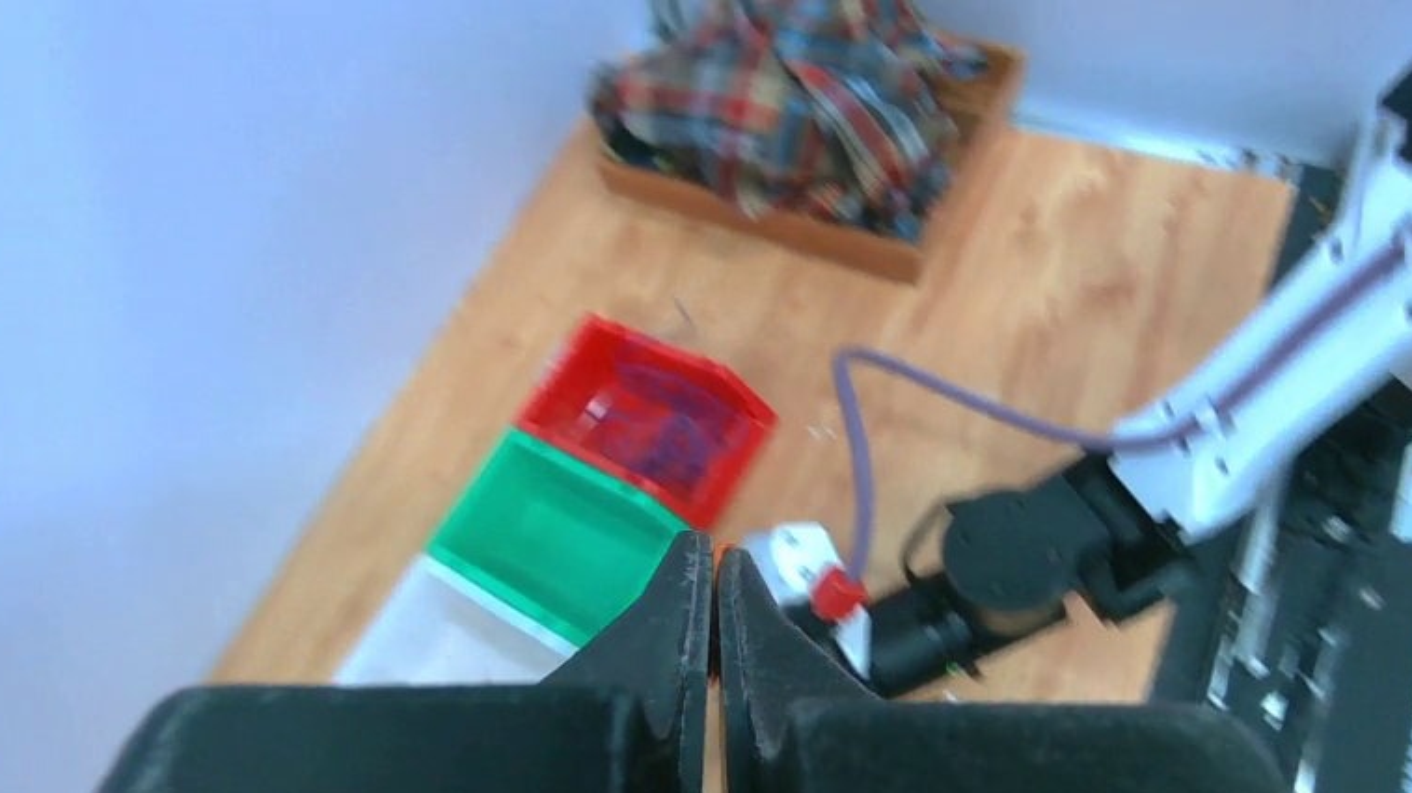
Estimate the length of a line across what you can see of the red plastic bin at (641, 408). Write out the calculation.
Actual size ≈ 18.4 cm
Edge pixels: (558, 362), (746, 467)
Size in the image = sqrt((746 - 558)^2 + (467 - 362)^2) = 215 px
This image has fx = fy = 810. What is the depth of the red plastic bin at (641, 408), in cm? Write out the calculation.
Distance from the camera = focal length * actual size / size in the image = 810 * 18.4 / 215 = 69.3 cm
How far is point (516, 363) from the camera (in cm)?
78.6
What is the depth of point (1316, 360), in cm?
31.2
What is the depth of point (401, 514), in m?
0.739
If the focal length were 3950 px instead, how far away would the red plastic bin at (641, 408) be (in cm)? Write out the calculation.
Distance from the camera = focal length * actual size / size in the image = 3950 * 18.4 / 215 = 338.0 cm
